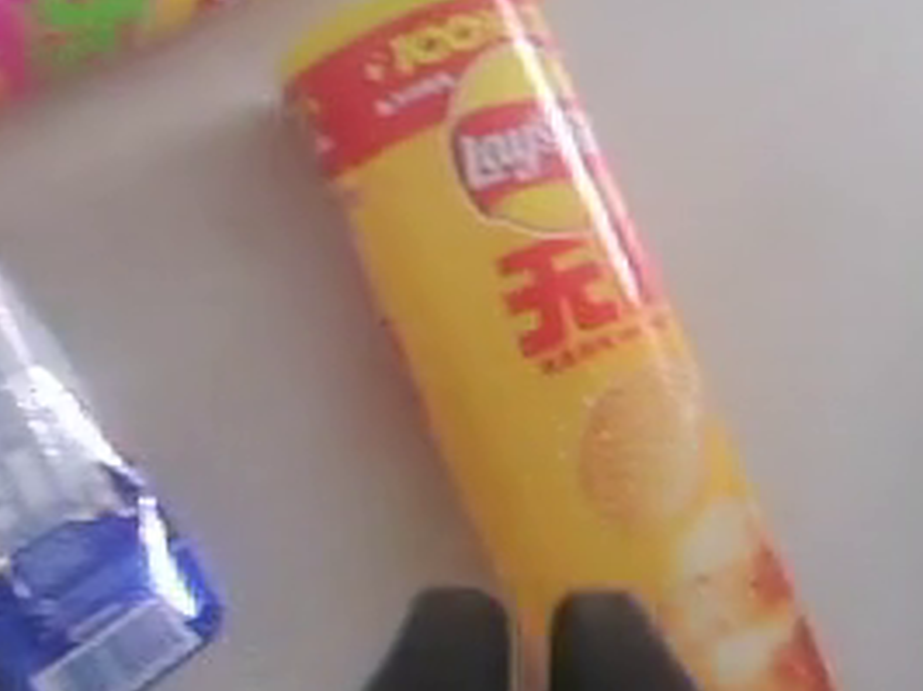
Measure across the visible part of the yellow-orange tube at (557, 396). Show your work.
Real size ≈ 6.8 cm
Edge pixels: (439, 448), (688, 340)
Size in the image = sqrt((688 - 439)^2 + (448 - 340)^2) = 271 px
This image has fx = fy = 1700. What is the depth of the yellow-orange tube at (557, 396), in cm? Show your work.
Distance from the camera = focal length * real size / size in the image = 1700 * 6.8 / 271 = 42.7 cm
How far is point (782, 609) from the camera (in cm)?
41.4
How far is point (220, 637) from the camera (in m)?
0.418
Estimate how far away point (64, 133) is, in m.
0.435
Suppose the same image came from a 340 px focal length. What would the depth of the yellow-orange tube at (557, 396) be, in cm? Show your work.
Distance from the camera = focal length * real size / size in the image = 340 * 6.8 / 271 = 8.5 cm
